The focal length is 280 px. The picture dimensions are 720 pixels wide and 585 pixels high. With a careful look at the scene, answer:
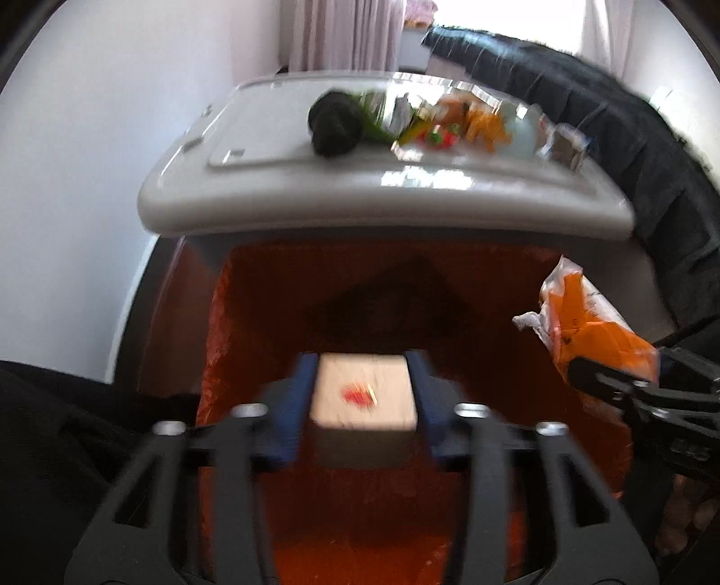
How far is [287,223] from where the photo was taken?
201 millimetres

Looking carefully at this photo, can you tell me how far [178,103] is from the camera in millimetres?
489

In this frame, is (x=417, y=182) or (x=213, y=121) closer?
(x=417, y=182)

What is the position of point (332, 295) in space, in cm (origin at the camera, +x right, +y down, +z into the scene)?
(-3.1, 0.2, 28.6)

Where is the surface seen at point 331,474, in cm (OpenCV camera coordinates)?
(-4.5, 26.8, 34.6)

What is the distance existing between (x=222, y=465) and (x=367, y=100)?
13.37 inches

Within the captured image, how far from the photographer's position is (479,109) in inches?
10.05

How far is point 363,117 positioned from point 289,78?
0.358 meters

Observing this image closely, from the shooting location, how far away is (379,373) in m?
0.093

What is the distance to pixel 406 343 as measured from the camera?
38.3cm

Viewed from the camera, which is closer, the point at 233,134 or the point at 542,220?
the point at 542,220

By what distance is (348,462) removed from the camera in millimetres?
86

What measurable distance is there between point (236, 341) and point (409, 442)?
0.534 ft

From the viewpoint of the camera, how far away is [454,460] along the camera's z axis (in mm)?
61

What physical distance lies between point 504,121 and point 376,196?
7.97 inches

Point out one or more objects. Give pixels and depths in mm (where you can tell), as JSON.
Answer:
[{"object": "orange bag", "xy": [252, 324], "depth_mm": 231}, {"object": "small white box", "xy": [365, 396], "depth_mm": 84}, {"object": "grey plastic table", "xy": [360, 203], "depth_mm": 197}, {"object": "dark sofa", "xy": [630, 149]}]

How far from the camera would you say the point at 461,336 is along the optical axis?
0.378m

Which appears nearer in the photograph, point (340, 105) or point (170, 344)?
point (340, 105)
